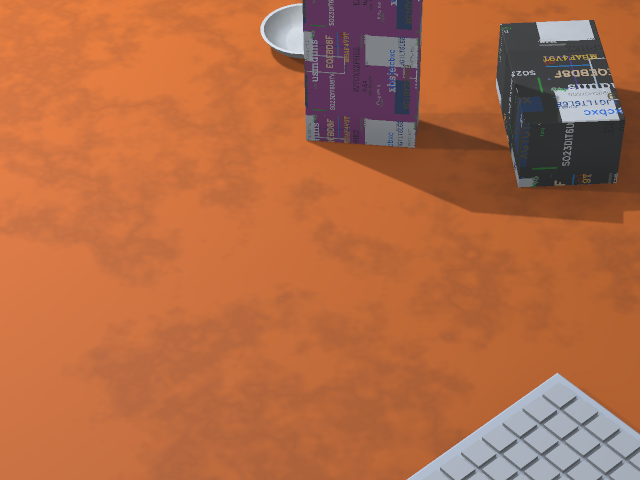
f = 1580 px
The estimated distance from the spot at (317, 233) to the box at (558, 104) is 0.2 meters.
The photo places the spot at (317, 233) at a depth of 1.2 meters.
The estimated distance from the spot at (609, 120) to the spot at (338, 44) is 0.2 meters.
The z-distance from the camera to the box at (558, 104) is 1.2 meters.
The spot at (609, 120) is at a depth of 1.2 meters.
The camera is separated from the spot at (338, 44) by 1.2 meters.
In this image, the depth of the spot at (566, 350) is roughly 1.1 meters.
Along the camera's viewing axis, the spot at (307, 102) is 1.3 meters out.
